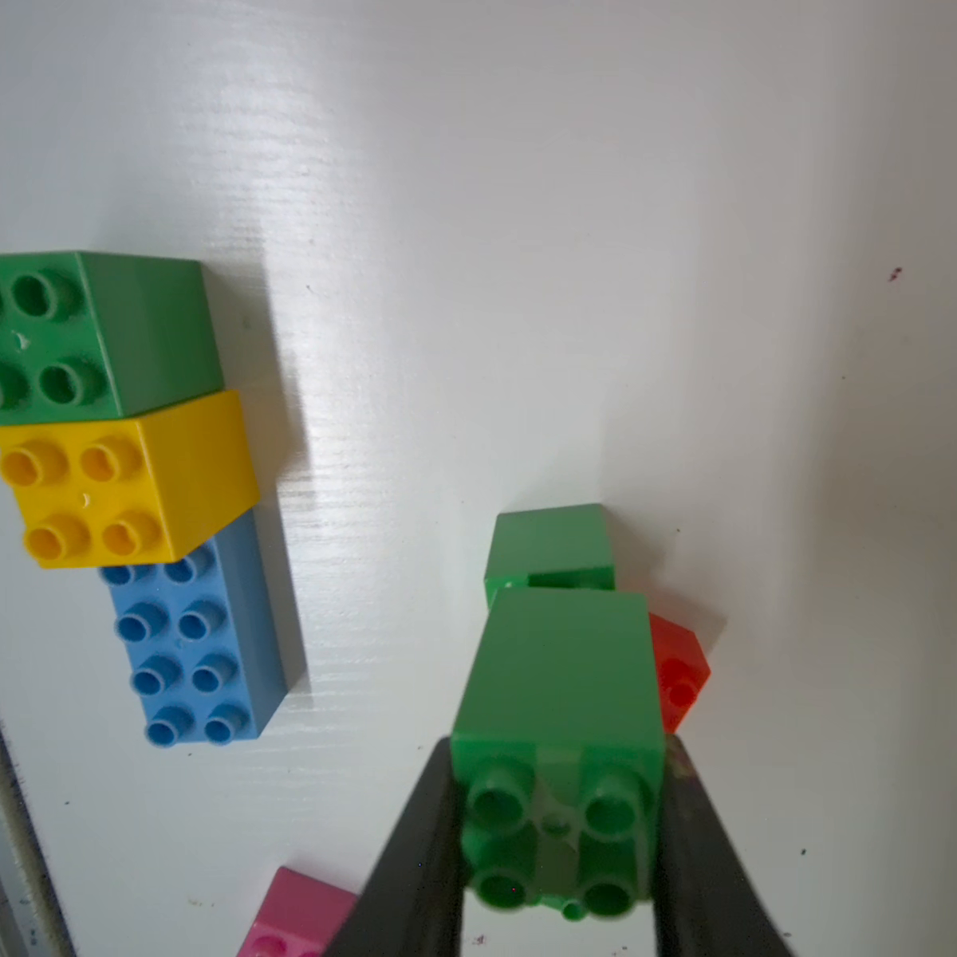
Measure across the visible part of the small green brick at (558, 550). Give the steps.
True size ≈ 3.2 cm
Endpoints: (488, 559), (610, 545)
Size in the image = √((610 − 488)² + (559 − 545)²) = 123 px
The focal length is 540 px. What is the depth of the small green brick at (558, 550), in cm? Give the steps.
Distance from the camera = focal length × true size / size in the image = 540 × 3.2 / 123 = 14.0 cm
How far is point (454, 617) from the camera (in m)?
0.172
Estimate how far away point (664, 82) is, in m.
0.132
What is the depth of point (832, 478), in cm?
16.5
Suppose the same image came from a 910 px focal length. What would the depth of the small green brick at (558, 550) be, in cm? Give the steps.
Distance from the camera = focal length × true size / size in the image = 910 × 3.2 / 123 = 23.7 cm
